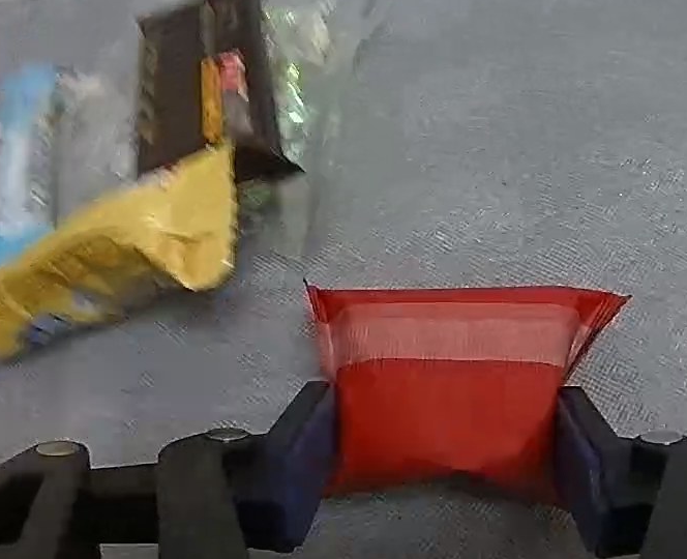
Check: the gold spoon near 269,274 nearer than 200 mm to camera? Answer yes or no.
There isn't a gold spoon in this view.
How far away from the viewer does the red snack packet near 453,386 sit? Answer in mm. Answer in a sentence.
The red snack packet near 453,386 sits about 136 mm away.
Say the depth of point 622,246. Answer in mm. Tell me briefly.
198 mm or so.
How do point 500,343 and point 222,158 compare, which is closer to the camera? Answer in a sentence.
Point 500,343 sits closer.
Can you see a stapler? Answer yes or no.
no
